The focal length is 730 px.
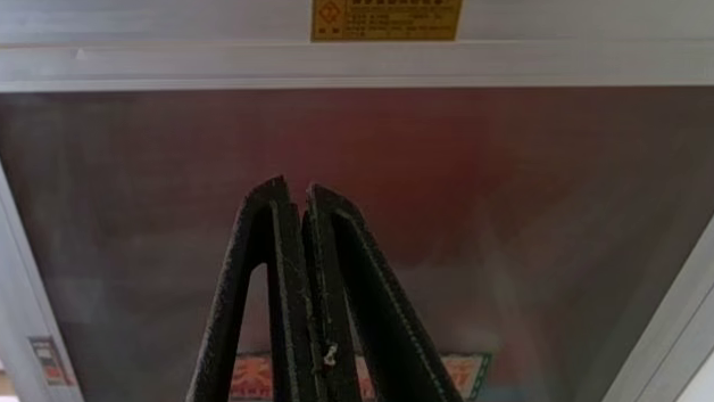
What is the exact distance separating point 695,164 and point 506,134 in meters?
0.141

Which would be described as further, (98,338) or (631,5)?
(98,338)

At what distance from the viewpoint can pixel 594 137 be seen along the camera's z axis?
544 millimetres

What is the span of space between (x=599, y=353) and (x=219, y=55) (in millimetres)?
477

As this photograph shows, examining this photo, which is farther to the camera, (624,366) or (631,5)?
(624,366)

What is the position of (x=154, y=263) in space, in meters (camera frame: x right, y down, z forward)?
(-0.173, 0.053, 0.611)

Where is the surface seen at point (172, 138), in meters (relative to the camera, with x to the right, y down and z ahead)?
(-0.132, -0.045, 0.516)

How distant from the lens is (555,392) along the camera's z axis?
0.789m

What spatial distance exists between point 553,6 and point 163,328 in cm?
43.4

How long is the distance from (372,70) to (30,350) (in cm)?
45.2

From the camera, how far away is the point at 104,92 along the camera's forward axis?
48.4cm

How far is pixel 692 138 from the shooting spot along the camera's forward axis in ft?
1.805

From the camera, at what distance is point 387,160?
0.544 meters

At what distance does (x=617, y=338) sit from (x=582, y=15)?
361 mm

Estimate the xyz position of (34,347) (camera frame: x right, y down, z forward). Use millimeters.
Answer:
(-316, 144, 685)

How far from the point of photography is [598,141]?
0.546 meters

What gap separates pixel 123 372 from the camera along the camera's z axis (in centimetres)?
72.7

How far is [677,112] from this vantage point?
532 millimetres

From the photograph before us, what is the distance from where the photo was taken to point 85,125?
502mm

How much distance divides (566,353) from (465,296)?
14.0 cm

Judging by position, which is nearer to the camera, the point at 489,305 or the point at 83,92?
the point at 83,92
